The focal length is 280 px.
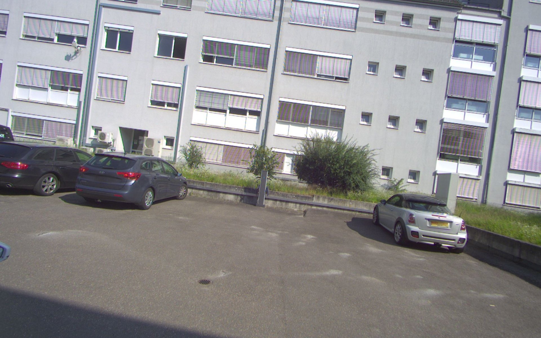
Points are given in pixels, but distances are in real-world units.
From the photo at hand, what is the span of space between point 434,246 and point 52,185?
36.8 ft

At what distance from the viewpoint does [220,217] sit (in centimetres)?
823

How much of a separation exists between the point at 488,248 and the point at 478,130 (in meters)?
12.5

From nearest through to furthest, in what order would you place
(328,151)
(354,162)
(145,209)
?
(145,209)
(354,162)
(328,151)

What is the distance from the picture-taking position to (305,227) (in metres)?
8.41

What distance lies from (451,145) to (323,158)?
1377 cm

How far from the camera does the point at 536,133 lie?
666 inches

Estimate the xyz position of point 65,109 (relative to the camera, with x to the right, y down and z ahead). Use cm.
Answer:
(-1302, -411, 1758)

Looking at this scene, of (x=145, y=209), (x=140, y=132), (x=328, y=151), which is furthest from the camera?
(x=140, y=132)

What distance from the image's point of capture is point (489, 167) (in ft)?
56.2

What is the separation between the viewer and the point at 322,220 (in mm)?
9757

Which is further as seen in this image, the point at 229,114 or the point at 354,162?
the point at 229,114

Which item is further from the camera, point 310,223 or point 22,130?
point 22,130

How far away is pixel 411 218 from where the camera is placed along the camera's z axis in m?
7.44

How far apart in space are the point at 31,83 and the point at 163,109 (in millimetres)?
8586

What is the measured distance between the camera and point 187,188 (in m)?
10.7

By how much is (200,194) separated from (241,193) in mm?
1762

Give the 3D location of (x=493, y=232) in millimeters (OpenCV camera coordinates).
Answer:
(6315, 1533, 7910)

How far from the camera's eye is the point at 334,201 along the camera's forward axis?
11.9 metres

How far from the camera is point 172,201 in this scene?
991 cm

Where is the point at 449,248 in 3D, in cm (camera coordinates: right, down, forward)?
(508, 199, 794)

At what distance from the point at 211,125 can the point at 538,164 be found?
66.4 feet
